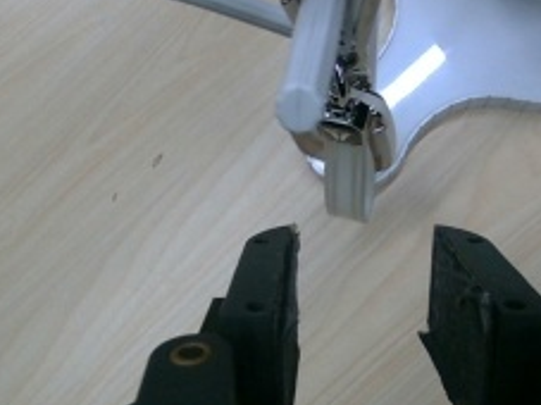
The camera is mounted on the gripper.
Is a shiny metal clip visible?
yes

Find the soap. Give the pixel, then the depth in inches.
not visible

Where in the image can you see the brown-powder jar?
not visible

